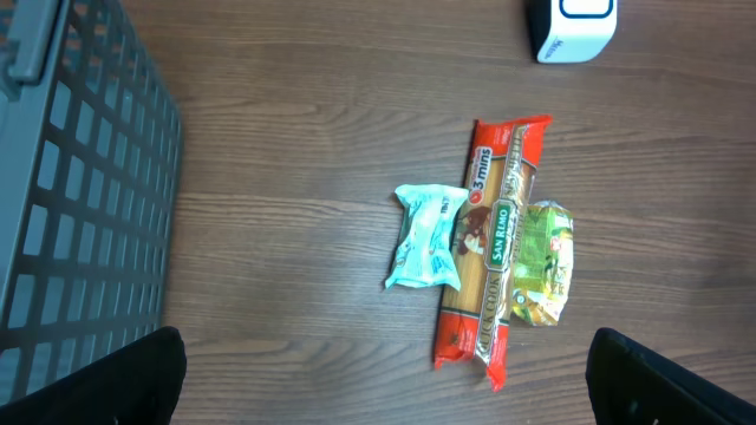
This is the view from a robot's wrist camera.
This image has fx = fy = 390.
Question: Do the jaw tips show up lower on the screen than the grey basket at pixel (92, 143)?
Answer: yes

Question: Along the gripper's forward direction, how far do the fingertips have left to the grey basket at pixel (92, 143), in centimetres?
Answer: 18.1

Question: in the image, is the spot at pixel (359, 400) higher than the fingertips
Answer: no

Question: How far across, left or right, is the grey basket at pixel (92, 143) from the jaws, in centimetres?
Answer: left 19.6

